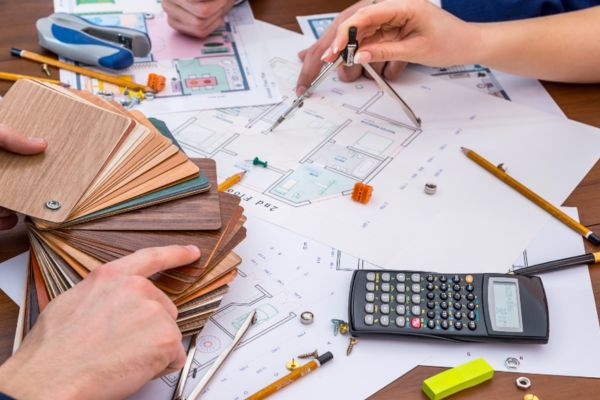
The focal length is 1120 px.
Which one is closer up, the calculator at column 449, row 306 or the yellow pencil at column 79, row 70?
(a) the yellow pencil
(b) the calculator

b

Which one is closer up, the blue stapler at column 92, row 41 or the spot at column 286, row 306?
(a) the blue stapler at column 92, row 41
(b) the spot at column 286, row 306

b

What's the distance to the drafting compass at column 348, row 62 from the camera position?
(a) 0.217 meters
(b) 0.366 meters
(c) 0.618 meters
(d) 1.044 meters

d

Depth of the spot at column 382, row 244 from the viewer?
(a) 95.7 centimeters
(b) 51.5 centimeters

a

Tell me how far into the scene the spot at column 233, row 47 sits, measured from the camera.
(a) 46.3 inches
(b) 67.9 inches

a

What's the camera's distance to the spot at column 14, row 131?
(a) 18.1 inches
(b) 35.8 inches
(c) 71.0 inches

b

